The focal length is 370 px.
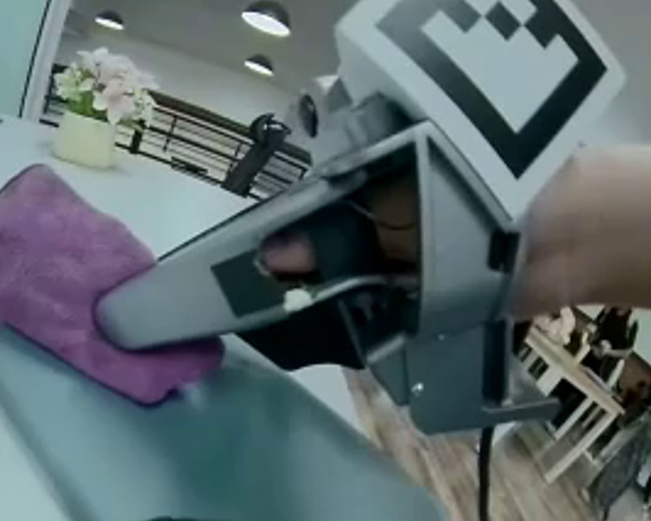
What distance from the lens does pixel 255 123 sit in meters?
2.09

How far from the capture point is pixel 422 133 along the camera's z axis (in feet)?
0.31

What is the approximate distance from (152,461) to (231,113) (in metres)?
5.64

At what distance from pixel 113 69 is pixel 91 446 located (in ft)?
2.01

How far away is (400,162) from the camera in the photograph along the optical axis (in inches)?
4.13

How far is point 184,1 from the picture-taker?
14.335 ft

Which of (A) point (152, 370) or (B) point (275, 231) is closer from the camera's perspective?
(B) point (275, 231)

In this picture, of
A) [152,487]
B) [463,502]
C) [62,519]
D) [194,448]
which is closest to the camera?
[62,519]

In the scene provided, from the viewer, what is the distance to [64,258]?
0.415 ft

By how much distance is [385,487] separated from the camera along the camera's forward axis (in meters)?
0.17

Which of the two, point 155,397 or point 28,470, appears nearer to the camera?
point 28,470

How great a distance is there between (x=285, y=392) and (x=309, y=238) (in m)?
0.12

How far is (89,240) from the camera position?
5.24 inches

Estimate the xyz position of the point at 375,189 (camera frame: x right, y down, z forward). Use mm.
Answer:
(15, -20, 114)

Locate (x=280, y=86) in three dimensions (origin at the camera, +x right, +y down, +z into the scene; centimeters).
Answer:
(-51.2, -247.0, 524.4)

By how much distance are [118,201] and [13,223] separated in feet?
1.07

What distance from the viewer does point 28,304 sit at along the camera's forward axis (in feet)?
0.39

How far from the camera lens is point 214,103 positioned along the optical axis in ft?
16.57

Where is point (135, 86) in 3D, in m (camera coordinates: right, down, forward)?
(-0.275, -0.292, 0.523)

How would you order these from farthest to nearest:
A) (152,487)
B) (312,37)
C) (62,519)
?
1. (312,37)
2. (152,487)
3. (62,519)

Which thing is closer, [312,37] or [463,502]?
[463,502]

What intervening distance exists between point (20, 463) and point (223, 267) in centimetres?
10.1

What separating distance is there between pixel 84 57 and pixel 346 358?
635mm
